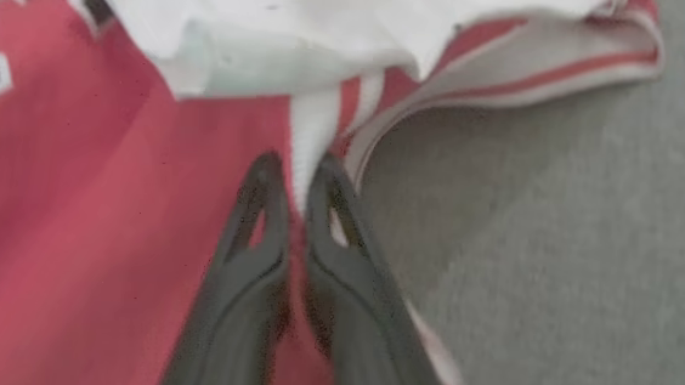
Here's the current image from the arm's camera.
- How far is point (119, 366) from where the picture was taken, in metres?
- That's 0.112 metres.
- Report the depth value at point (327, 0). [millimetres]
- That's 130 millimetres.
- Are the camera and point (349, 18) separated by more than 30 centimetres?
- No
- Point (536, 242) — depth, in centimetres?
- 13.7 centimetres from the camera.
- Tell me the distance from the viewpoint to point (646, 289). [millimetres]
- Somewhere near 131 millimetres.
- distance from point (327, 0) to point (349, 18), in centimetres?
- 0.7 centimetres
